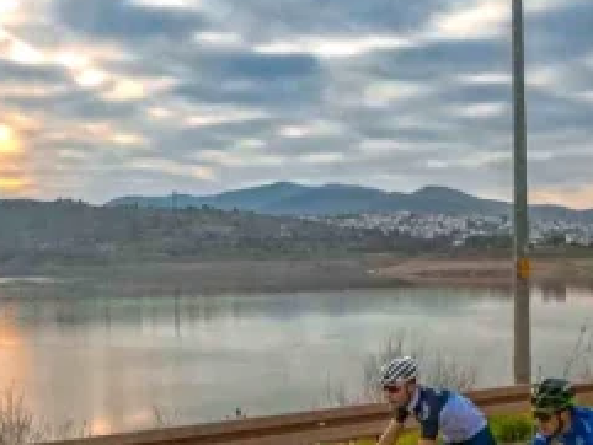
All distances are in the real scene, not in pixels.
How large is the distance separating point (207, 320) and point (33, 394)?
25.4 metres

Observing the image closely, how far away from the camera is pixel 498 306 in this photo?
59832 mm

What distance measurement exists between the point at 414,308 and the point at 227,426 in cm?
5008

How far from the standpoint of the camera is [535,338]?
1539 inches

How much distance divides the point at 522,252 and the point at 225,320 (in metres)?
41.6

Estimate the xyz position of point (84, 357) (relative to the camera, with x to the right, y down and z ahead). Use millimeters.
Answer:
(-8359, 5499, 38956)

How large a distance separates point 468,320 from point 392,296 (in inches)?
944

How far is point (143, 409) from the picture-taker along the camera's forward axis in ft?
83.9

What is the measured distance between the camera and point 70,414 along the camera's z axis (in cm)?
2508

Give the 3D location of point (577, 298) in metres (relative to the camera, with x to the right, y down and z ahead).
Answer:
(19.89, 5.44, 65.85)

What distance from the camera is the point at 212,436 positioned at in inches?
386

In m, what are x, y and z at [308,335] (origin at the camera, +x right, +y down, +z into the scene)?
(0.66, 5.32, 44.29)

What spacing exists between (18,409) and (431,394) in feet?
61.9

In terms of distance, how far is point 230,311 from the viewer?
6254 centimetres

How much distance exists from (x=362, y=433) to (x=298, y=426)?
0.82 metres

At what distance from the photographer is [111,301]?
73.5m

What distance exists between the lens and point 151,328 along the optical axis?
167 ft

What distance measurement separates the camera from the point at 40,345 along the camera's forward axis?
147 ft
